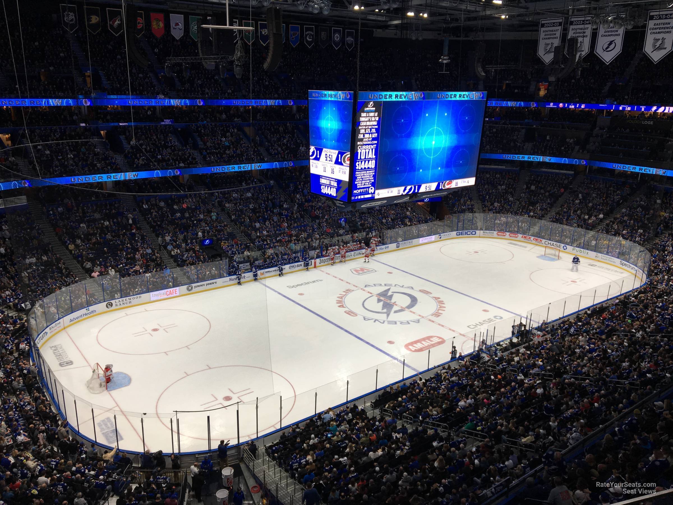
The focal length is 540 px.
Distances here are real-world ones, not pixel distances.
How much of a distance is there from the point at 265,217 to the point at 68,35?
15.0 m

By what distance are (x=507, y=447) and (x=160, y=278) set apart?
711 inches

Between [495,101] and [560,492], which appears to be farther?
[495,101]

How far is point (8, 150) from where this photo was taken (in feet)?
79.1

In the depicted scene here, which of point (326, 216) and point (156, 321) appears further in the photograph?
point (326, 216)

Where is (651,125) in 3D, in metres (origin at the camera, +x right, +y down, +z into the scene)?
(22.33, -8.98, 38.00)

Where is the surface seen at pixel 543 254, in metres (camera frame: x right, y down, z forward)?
(12.70, 0.11, 32.91)

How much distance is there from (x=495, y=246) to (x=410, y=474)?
86.7 ft

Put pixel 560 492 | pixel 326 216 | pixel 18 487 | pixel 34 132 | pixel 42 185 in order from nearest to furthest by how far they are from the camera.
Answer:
pixel 560 492
pixel 18 487
pixel 42 185
pixel 34 132
pixel 326 216

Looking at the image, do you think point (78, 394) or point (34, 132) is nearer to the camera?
point (78, 394)

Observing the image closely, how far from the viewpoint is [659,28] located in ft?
82.0

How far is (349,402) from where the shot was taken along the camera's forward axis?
16156 mm

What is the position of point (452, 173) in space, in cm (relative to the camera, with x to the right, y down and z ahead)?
(509, -346, 2356)

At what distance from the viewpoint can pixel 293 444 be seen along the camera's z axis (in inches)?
507

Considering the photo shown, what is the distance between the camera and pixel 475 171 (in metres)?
24.4

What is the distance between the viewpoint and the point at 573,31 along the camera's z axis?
27016mm

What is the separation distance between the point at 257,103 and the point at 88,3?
1074cm

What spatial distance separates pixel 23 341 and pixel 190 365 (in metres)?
5.67

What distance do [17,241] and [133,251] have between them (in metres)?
6.59

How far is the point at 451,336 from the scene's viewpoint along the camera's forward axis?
2108 cm

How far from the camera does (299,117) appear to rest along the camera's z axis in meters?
39.5

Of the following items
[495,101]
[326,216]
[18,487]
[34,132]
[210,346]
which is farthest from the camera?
[495,101]

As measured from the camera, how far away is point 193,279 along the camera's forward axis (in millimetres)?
25672
